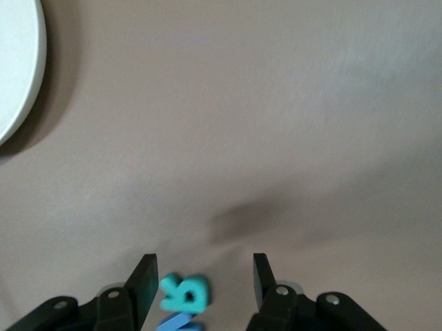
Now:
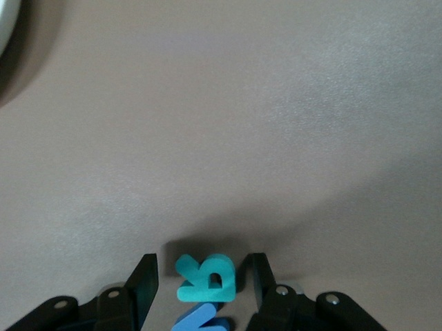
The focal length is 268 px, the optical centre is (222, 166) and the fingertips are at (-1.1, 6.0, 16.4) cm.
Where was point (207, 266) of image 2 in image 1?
[184, 286]
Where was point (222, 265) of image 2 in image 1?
[196, 286]
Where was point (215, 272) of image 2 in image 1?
[190, 291]
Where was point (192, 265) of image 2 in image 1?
[171, 284]
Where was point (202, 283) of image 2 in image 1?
[179, 298]
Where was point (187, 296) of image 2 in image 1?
[166, 307]
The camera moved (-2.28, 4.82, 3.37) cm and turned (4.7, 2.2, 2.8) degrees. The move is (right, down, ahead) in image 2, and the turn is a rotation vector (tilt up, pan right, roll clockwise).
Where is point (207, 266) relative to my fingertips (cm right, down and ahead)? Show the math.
In image 1: (184, 286)
Lens distortion: small
Without the rotation = (184, 286) rotated by (-4.7, -2.2, -2.8) degrees = (178, 316)
Parallax in y = 316 - 266 = 50 px
Pixels from centre = 316 - 166 = 150 px
Depth = (focal length · move down - pixels from centre · move ahead) / parallax = (268 · 4.82 - 150 · 3.37) / 50 = (1291.76 - 505.5) / 50 = 786.26 / 50 = 15.7 cm
Right of the camera = (x - centre x) · depth / focal length = (207 - 222) · 15.7 / 268 = -0.9 cm
Down from the camera = (y - centre y) · depth / focal length = (266 - 166) · 15.7 / 268 = 5.9 cm
From the fingertips = (right, down, depth) - fingertips = (-0.9, 5.9, 15.7) - (-1.1, 6.0, 16.4) = (0.2, -0.1, -0.7) cm
If I closed now, would that point be between the fingertips? yes
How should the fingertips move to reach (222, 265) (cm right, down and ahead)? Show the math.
In image 1: (196, 286)
Lens distortion: small
Without the rotation = (196, 286) rotated by (-4.7, -2.2, -2.8) degrees = (191, 315)
Parallax in y = 315 - 265 = 50 px
Pixels from centre = 315 - 166 = 149 px
Depth = (focal length · move down - pixels from centre · move ahead) / parallax = (268 · 4.82 - 149 · 3.37) / 50 = (1291.76 - 502.13) / 50 = 789.63 / 50 = 15.8 cm
Right of the camera = (x - centre x) · depth / focal length = (222 - 222) · 15.8 / 268 = 0.0 cm
Down from the camera = (y - centre y) · depth / focal length = (265 - 166) · 15.8 / 268 = 5.8 cm
From the fingertips = (right, down, depth) - fingertips = (0.0, 5.8, 15.8) - (-1.1, 6.0, 16.4) = (1.1, -0.2, -0.6) cm
If I closed now, would that point be between the fingertips? yes
